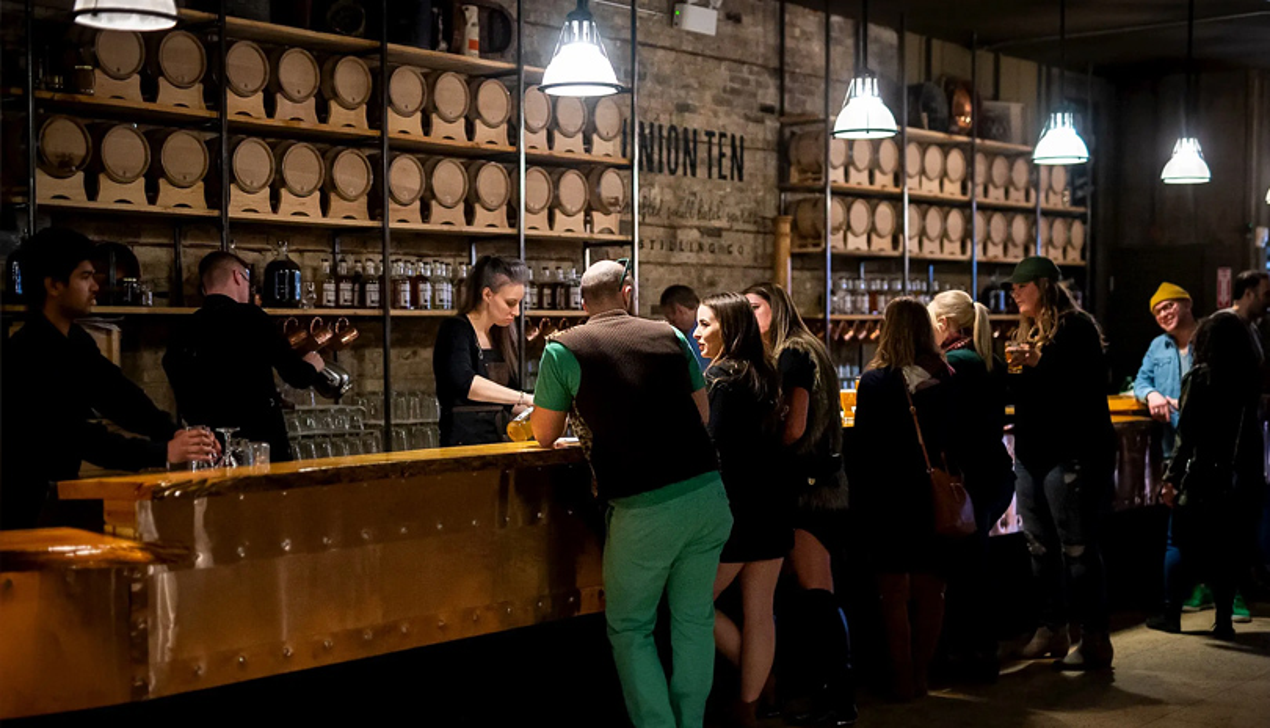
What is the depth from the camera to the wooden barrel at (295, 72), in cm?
598.4
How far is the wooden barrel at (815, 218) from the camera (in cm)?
885.2
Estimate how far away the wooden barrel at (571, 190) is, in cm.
714.5
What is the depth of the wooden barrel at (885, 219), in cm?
920.3
